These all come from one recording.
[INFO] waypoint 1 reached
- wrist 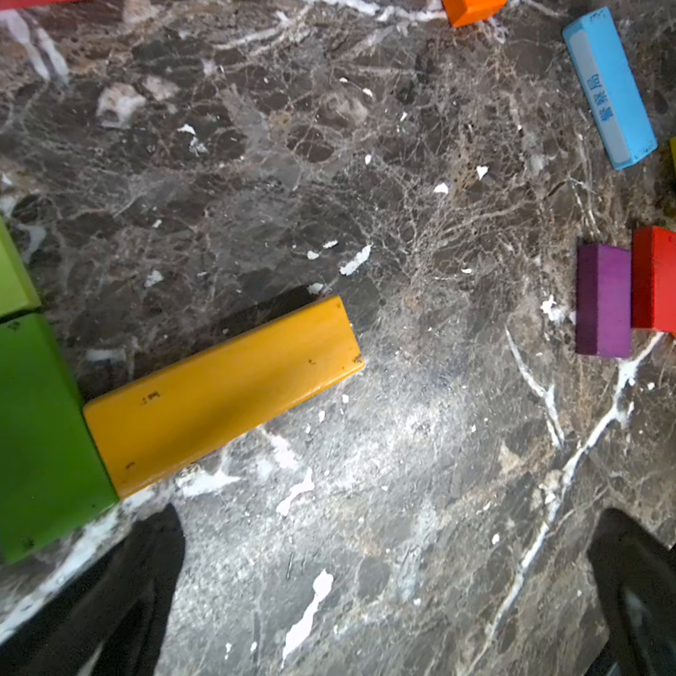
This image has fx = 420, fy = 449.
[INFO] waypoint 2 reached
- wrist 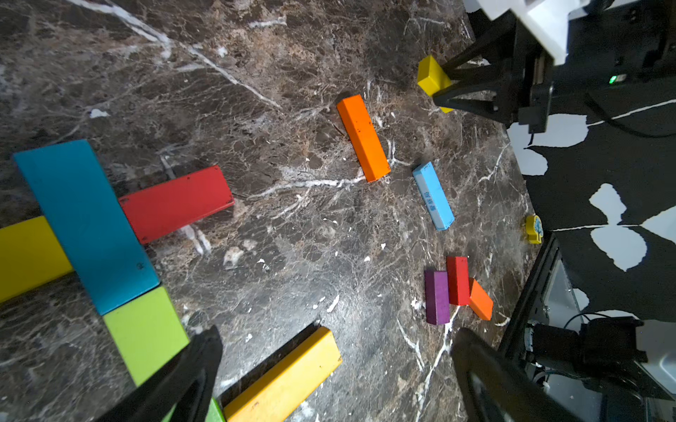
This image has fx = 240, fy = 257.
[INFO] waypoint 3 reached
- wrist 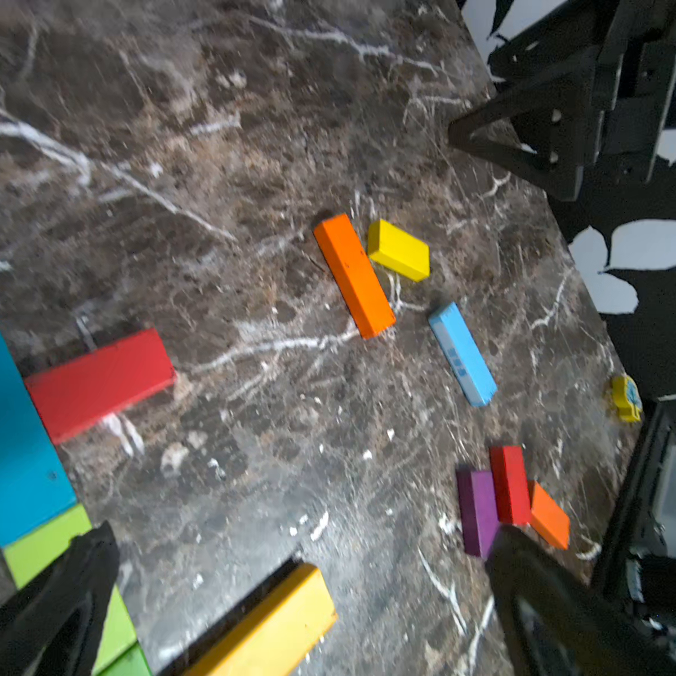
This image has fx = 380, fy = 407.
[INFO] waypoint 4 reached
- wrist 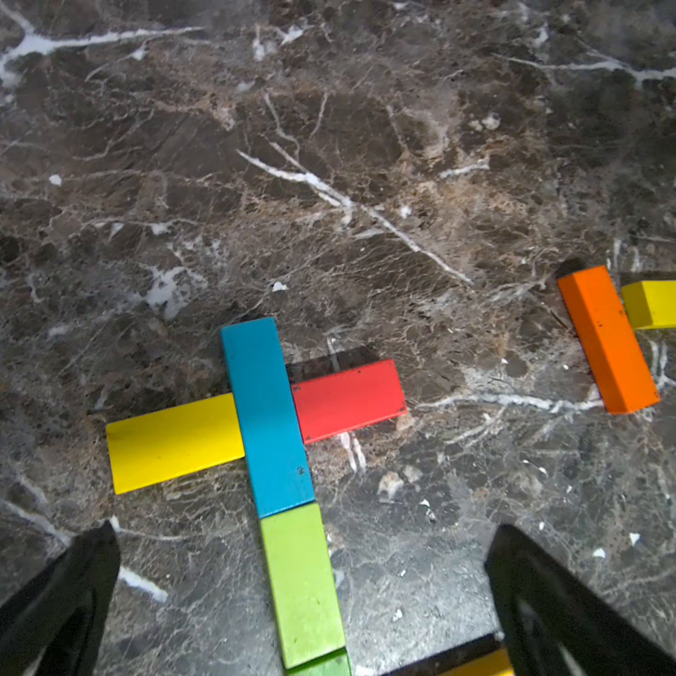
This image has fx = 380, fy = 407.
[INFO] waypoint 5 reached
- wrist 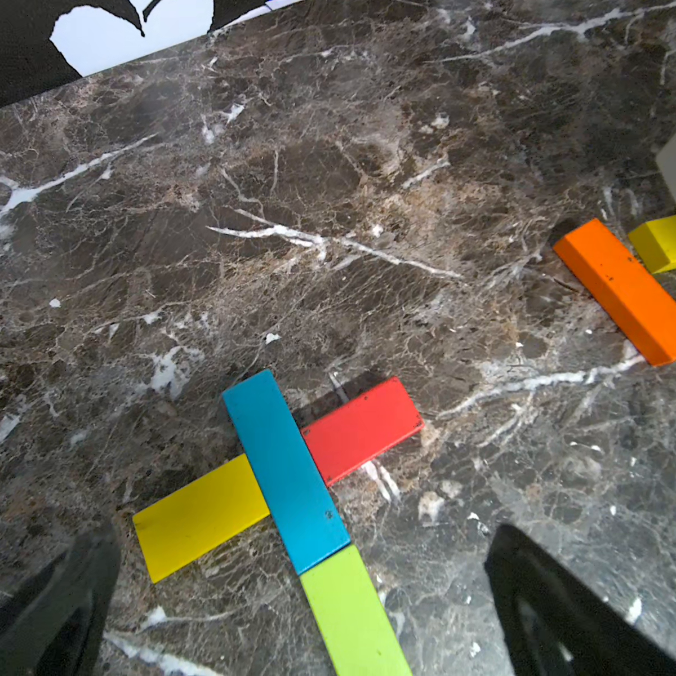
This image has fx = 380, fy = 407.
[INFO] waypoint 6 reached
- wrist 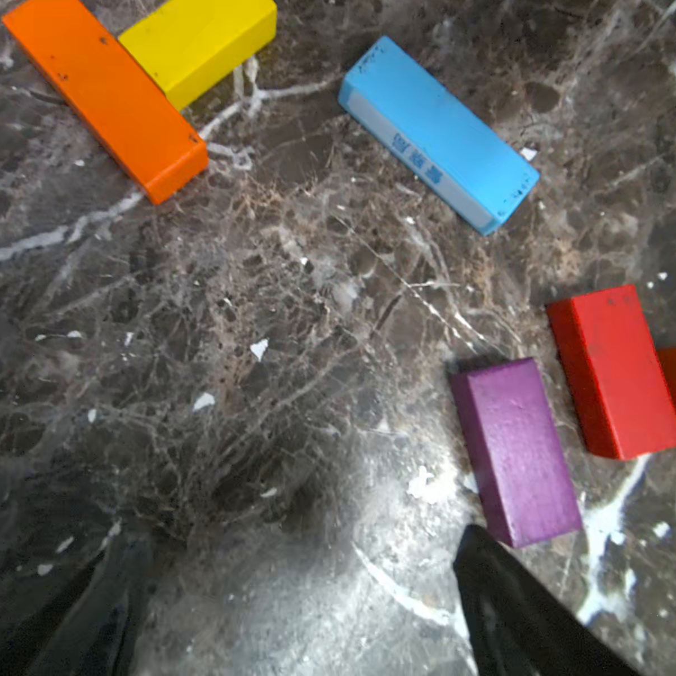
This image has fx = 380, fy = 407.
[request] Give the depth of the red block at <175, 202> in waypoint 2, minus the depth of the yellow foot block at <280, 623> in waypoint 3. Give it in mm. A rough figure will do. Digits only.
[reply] -41
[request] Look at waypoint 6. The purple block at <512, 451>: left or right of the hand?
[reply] right
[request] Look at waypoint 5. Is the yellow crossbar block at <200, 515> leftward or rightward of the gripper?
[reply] left
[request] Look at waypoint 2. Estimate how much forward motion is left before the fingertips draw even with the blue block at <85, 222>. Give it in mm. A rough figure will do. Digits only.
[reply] 50
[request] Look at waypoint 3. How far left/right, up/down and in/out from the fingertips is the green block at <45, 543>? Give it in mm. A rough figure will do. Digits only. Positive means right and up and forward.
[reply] -102, -55, +38
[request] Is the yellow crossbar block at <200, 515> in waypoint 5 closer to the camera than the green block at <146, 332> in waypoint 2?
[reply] nope
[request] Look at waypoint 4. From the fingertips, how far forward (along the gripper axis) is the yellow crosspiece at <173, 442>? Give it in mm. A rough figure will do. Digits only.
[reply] 75
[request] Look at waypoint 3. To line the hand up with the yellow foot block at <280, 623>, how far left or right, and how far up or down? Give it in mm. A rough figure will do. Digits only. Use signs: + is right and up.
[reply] -8, -129
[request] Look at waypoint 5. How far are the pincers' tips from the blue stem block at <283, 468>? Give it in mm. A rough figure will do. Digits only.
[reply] 95
